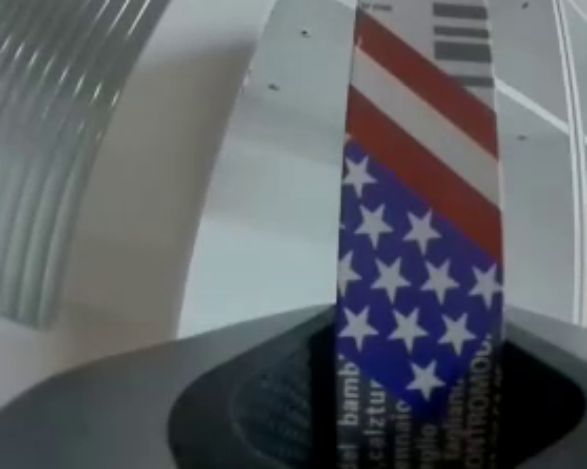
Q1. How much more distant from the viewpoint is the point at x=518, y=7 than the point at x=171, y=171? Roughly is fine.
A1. By about 20 cm.

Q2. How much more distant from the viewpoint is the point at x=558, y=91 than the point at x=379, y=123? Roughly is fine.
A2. By about 22 cm.

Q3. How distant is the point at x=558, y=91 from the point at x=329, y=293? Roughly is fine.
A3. It comes to 43 cm.

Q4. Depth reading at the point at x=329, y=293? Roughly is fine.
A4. Its depth is about 45 cm.

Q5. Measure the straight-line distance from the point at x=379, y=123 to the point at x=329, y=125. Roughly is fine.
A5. About 38 cm, straight-line.

